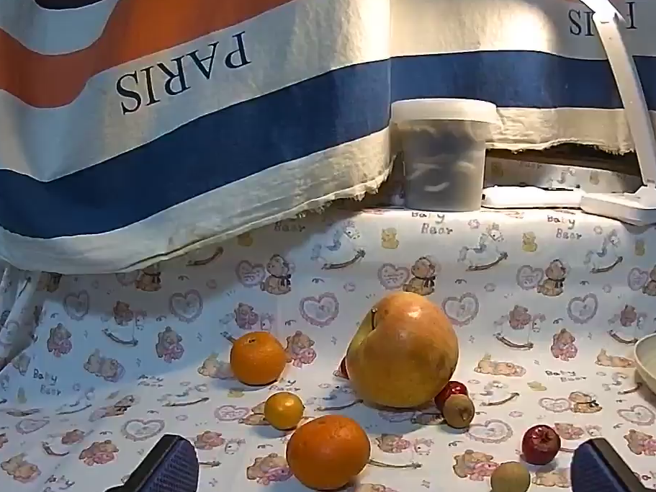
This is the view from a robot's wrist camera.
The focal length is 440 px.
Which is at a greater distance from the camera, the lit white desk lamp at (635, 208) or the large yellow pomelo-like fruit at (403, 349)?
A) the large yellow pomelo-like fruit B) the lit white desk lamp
B)
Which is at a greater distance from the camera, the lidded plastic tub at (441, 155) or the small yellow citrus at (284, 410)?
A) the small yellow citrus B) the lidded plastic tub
B)
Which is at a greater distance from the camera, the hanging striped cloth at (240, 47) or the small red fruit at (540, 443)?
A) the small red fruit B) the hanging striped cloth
B)
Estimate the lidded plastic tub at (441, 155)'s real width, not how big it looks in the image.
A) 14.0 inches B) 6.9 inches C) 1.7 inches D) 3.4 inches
D)
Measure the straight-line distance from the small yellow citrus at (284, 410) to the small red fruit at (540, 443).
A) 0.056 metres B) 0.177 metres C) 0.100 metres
B)
